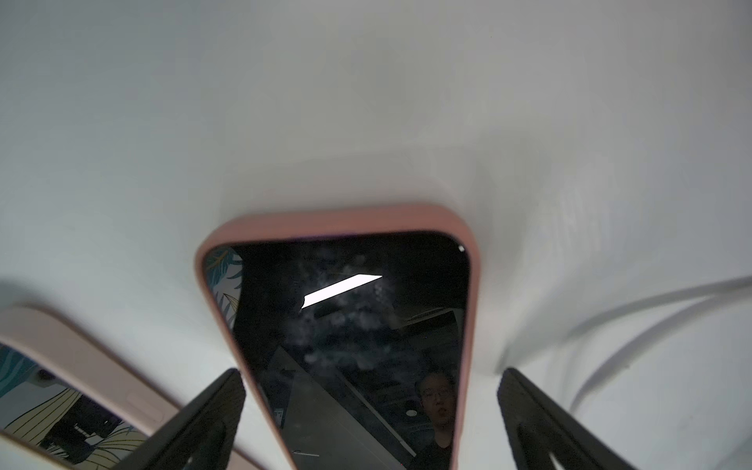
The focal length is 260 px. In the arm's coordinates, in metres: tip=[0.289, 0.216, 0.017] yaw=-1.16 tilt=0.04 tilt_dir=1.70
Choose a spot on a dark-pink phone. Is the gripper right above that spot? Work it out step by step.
Dark-pink phone: at (349, 326)
Where the gripper would land: (371, 382)
Gap right in the image ≈ -0.007 m
Gap up in the image ≈ 0.027 m
Image right, in the arm's axes = (cos(yaw), sin(yaw)) = (cos(-1.16), sin(-1.16)) = (0.399, -0.917)
Image up, in the arm's axes = (-sin(yaw), cos(yaw)) = (0.917, 0.399)
Move = gap right × image right + gap up × image up = -0.007 × (0.399, -0.917) + 0.027 × (0.917, 0.399) = (0.022, 0.017) m
Target = tip + move = (0.289, 0.216) + (0.022, 0.017) = (0.311, 0.233) m
Length of the move = √(0.022² + 0.017²) = 0.028 m
Lined up (within 0.02 m)? 0.028 ≥ 0.02, so no
